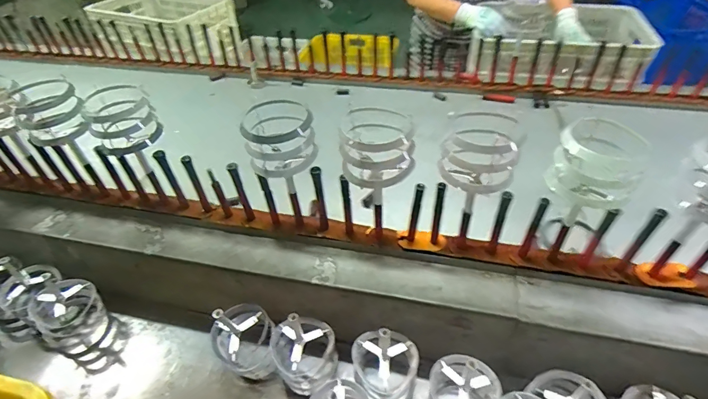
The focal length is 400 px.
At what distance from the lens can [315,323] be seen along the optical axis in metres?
0.767

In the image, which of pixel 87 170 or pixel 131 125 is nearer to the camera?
pixel 131 125

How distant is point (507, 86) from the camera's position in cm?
122.1

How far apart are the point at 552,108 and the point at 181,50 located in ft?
4.469

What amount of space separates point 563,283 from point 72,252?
1.038 meters

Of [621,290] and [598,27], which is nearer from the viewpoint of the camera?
[621,290]

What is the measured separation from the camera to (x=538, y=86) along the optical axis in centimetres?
120.2

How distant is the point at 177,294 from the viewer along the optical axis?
36.20 inches

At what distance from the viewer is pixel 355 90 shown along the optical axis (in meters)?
1.306

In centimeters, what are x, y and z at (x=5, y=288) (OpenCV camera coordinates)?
(-80.4, 20.6, 91.5)

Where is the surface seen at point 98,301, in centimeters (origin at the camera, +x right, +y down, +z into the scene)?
(-58.6, 23.4, 91.3)

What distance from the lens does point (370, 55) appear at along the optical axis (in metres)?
1.265

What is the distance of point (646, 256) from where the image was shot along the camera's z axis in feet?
2.207

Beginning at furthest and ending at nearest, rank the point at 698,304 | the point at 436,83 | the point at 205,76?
the point at 205,76 > the point at 436,83 > the point at 698,304

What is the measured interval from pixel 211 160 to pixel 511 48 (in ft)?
3.414

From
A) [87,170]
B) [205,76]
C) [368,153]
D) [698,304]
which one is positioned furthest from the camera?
[205,76]

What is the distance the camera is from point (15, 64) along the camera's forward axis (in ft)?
6.056

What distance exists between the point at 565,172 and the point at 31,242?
1.127 m

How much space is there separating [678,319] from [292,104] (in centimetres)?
73.3

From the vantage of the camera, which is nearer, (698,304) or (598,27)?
(698,304)

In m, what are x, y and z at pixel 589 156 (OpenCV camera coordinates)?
(0.332, -0.061, 0.560)

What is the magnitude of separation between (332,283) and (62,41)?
203.9 cm

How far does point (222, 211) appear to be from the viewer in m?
0.854
